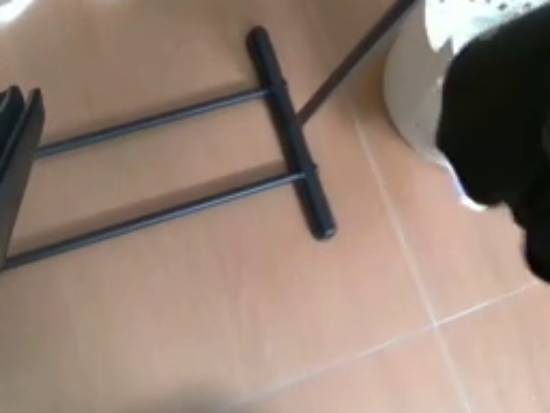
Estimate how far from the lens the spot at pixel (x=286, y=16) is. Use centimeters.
134.0 centimeters
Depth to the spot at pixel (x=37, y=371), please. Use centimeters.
112.7 centimeters
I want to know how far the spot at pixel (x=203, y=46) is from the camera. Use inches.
50.8 inches
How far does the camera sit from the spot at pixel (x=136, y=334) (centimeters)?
117.2 centimeters
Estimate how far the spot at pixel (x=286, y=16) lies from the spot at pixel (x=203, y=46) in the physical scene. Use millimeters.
179 millimeters
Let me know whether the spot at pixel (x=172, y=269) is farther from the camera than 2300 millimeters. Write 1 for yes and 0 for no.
0
